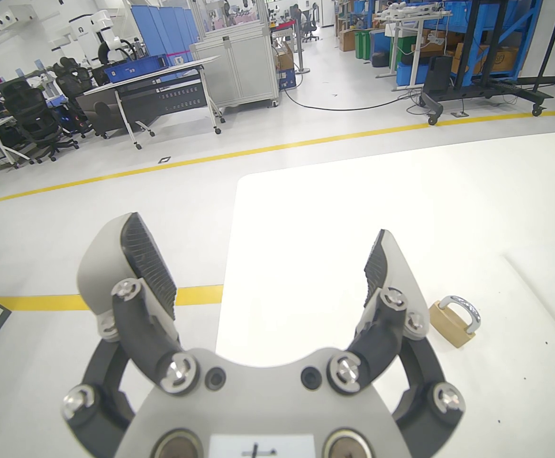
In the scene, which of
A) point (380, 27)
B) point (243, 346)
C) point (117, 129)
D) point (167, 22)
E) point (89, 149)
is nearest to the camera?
point (243, 346)

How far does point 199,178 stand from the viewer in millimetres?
1956

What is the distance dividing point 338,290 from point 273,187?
25.1 cm

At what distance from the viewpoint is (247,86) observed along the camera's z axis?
280.2 centimetres

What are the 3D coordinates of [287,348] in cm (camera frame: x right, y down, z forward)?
(1.2, 13.9, 26.5)

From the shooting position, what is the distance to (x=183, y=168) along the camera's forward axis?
2.128 metres

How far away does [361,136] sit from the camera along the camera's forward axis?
2041 millimetres

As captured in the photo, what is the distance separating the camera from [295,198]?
0.436 meters

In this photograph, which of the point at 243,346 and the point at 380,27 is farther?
the point at 380,27

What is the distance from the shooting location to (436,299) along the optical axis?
0.276 metres

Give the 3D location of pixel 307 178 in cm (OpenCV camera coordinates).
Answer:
(6.3, -10.6, 47.3)

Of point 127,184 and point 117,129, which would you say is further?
point 117,129

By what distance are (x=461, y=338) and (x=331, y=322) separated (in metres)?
0.133

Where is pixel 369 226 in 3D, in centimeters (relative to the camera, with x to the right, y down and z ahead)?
(14.8, -0.4, 36.6)

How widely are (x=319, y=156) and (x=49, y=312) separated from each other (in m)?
2.148

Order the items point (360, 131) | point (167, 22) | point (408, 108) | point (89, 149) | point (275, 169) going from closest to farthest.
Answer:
point (275, 169) → point (360, 131) → point (408, 108) → point (89, 149) → point (167, 22)

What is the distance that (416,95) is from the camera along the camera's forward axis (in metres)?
2.479

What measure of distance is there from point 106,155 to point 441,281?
3598mm

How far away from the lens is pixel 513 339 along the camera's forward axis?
0.765 feet

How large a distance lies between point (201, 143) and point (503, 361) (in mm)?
2712

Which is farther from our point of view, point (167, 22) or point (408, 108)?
point (167, 22)

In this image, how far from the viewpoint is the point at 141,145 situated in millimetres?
2724

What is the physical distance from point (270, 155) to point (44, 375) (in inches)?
80.76
